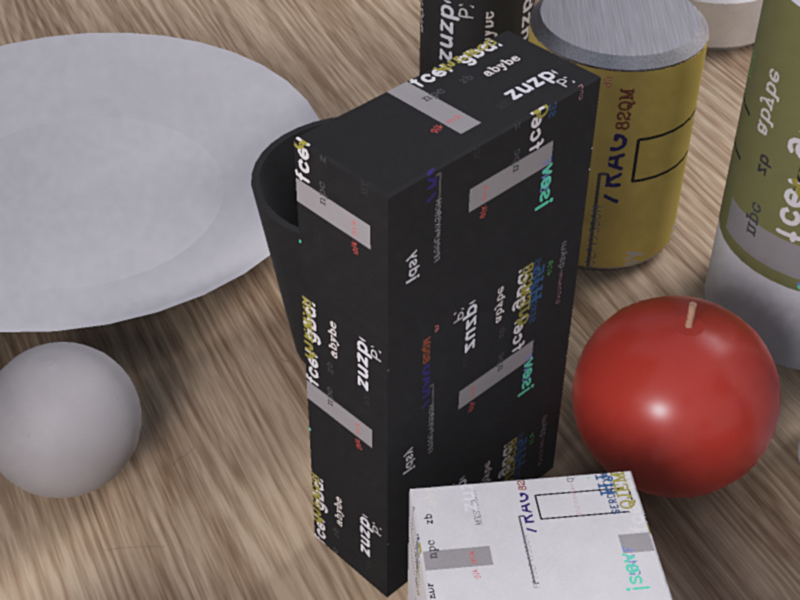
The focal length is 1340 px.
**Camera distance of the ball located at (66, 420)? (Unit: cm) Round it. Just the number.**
46

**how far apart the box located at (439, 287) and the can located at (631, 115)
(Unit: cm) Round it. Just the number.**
19

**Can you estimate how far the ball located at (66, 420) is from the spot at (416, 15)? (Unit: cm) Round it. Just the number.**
40

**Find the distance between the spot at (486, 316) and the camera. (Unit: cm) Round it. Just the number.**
42

